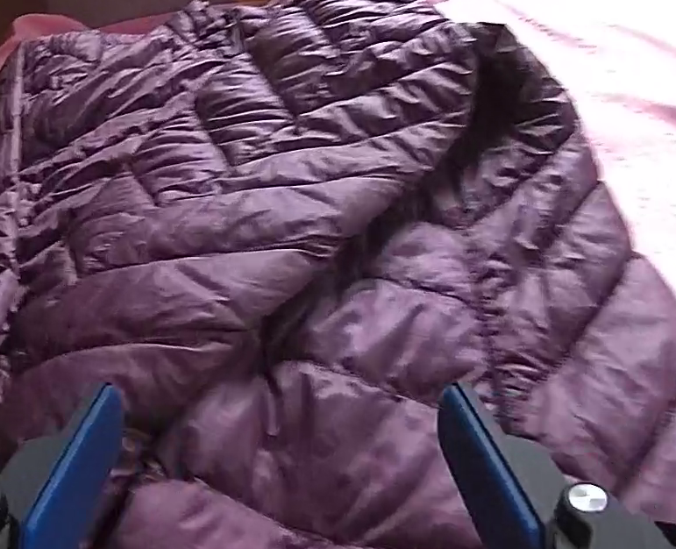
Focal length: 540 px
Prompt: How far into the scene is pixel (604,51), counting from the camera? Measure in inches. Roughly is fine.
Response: 14 inches

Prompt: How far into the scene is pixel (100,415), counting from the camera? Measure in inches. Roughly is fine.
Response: 4 inches

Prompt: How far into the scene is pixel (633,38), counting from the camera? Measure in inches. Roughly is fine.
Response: 14 inches

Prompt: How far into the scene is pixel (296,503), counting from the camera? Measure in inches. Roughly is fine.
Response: 7 inches

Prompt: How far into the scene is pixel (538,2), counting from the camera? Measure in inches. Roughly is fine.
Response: 17 inches

